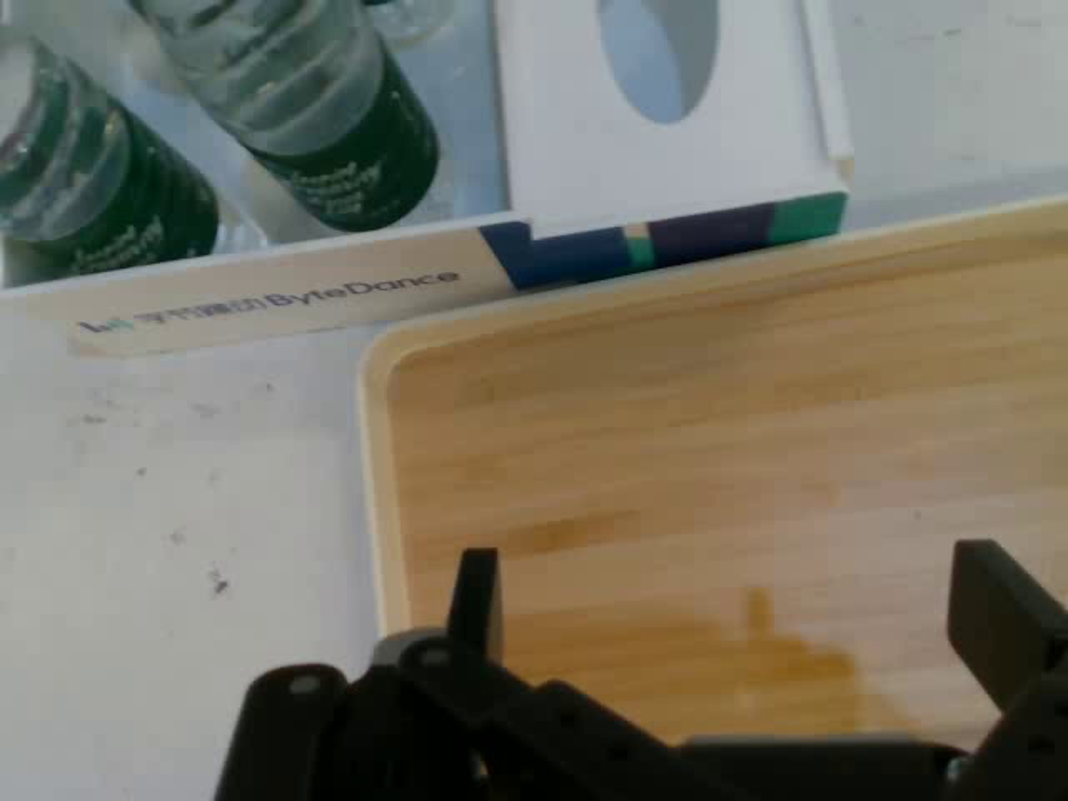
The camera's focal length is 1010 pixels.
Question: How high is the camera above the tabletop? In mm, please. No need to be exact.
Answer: 388mm

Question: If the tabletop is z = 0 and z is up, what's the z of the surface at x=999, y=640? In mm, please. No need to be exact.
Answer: 222mm

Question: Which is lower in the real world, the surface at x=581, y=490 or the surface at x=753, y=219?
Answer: The surface at x=581, y=490

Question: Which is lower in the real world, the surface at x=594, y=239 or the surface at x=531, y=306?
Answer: The surface at x=531, y=306

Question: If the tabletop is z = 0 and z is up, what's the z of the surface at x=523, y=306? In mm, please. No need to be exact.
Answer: 19mm

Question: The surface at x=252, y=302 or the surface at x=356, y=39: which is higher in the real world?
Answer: The surface at x=356, y=39

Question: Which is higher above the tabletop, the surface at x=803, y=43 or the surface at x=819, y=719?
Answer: The surface at x=803, y=43

